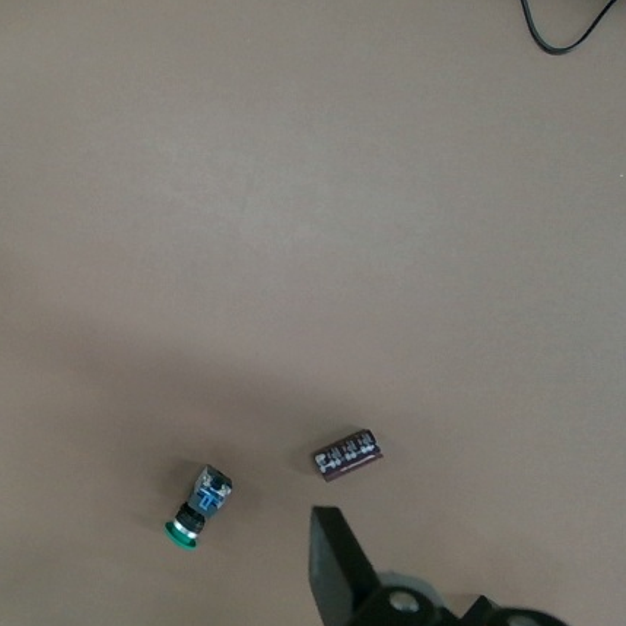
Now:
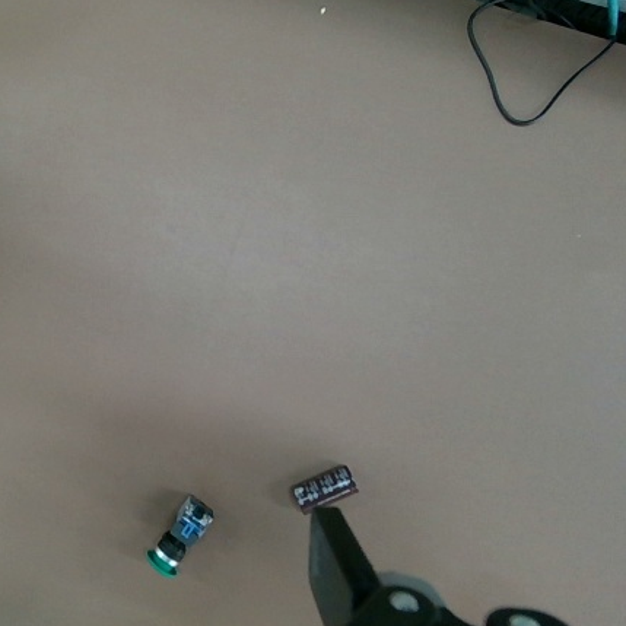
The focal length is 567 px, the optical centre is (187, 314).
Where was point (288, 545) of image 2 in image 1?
[310, 513]
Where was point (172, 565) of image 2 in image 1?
[191, 537]
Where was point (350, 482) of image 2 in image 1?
[375, 447]
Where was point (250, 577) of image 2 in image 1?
[272, 546]
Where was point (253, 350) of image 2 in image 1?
[268, 313]
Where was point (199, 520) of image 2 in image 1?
[217, 491]
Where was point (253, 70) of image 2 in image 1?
[258, 7]
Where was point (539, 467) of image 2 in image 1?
[575, 425]
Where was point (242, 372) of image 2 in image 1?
[258, 336]
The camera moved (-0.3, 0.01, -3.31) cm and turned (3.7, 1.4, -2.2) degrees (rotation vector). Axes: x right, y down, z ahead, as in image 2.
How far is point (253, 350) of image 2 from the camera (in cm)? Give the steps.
Same point in image 1: (268, 313)
Lens distortion: small
Corrected for the turn = (268, 313) rotated by (-3.7, -1.4, 2.2) degrees = (253, 352)
Shift in y = 352 - 350 = 2 px, too small to triangulate
Estimated depth ~ 60.1 cm
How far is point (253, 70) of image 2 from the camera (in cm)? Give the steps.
Same point in image 1: (258, 7)
Lens distortion: small
Corrected for the turn = (258, 7) rotated by (-3.7, -1.4, 2.2) degrees = (253, 56)
Shift in y = 56 - 70 = -14 px
Pixels from centre = 56 - 314 = -258 px
Depth = (focal length * move down - pixels from centre * move ahead) / shift = (567 * 0.01 - (-258) * (-3.31)) / (-14) = (5.67 - 853.98) / (-14) = -848.31 / (-14) = 60.6 cm
